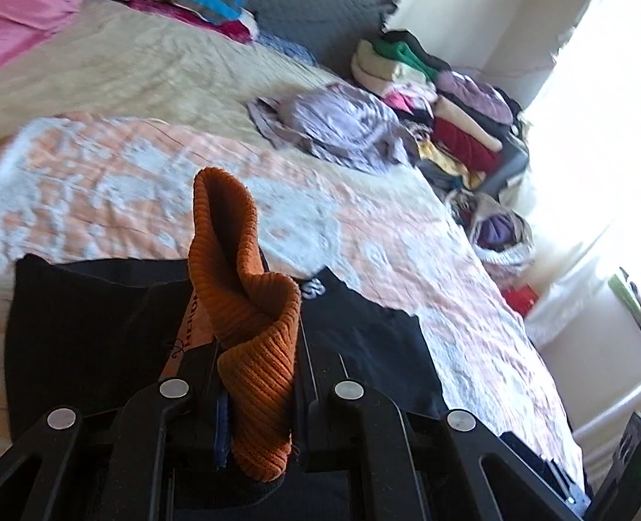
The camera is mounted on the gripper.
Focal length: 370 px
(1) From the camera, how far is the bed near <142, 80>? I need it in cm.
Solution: 64.7 centimeters.
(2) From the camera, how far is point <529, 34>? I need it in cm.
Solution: 197.1 centimeters.
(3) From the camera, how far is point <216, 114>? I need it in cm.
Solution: 70.5 centimeters.
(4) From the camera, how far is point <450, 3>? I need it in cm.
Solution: 197.9 centimeters.
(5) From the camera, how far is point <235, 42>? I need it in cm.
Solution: 131.1 centimeters.
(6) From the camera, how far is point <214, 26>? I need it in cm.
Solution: 132.0 centimeters.
